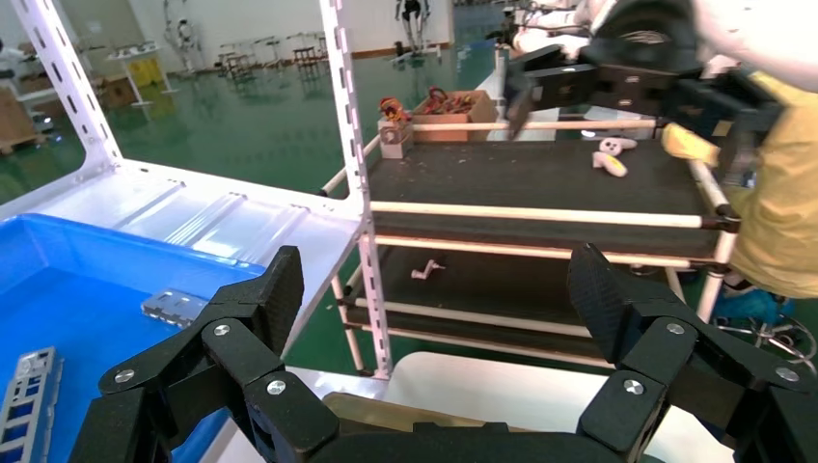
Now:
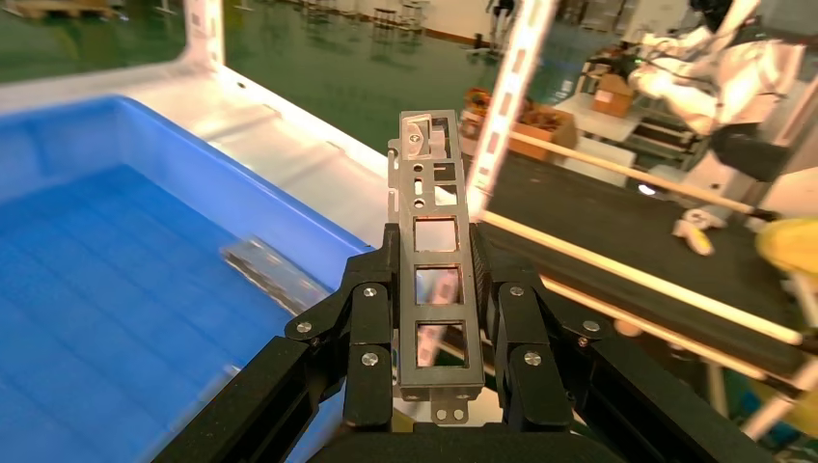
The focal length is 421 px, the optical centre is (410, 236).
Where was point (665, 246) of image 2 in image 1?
[587, 179]
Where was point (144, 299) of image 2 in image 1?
[82, 359]
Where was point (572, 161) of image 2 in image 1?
[497, 132]
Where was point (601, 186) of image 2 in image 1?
[526, 146]
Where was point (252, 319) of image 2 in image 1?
hidden
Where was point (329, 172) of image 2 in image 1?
[234, 217]
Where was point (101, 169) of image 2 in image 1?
[30, 276]
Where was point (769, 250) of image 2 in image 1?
[676, 152]
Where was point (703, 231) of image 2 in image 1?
[617, 155]
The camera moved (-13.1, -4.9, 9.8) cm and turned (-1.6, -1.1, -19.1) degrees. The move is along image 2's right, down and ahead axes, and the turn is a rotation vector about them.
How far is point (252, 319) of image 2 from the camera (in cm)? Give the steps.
Match in image 1: hidden, so can't triangulate
Estimated depth ~ 33.4 cm
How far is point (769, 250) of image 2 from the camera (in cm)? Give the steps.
Match in image 1: (676, 152)
Lens distortion: small
Corrected for the turn = (676, 152) rotated by (1.6, 1.1, 19.1) degrees = (703, 234)
Disparity in x = 703 - 769 = -66 px
Pixels from centre = 703 - 410 = 293 px
Depth = (focal length * move right - pixels from centre * move ahead) / disparity = (421 * (-13.1) - 293 * 9.8) / (-66) = (-5515.1 - 2871.4) / (-66) = -8386.5 / (-66) = 127.1 cm
